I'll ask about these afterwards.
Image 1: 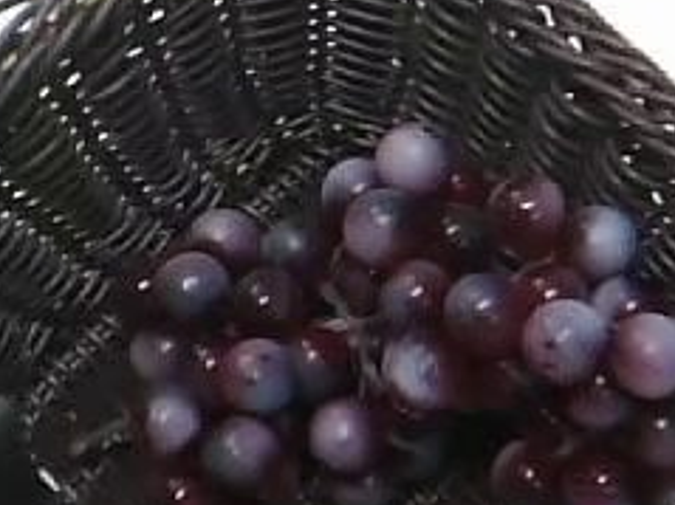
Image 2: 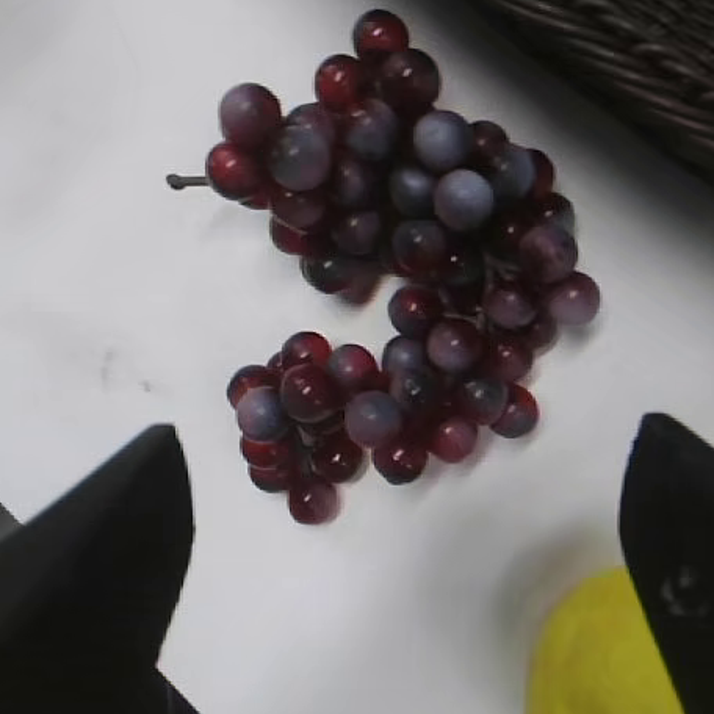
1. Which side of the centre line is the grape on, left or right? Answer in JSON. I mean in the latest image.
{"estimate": "left"}
